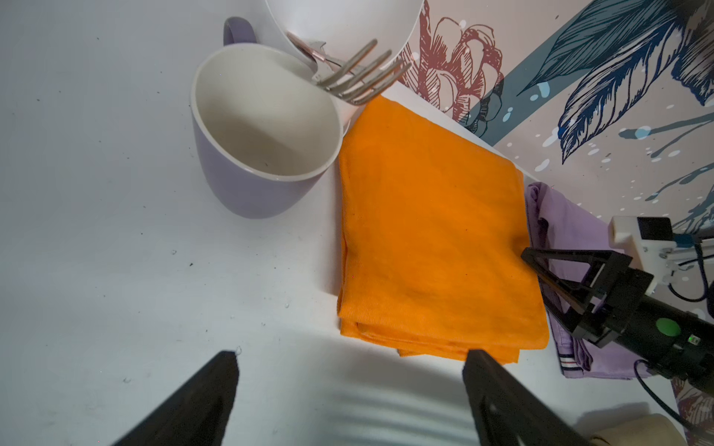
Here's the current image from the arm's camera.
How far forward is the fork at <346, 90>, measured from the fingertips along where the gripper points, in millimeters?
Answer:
92
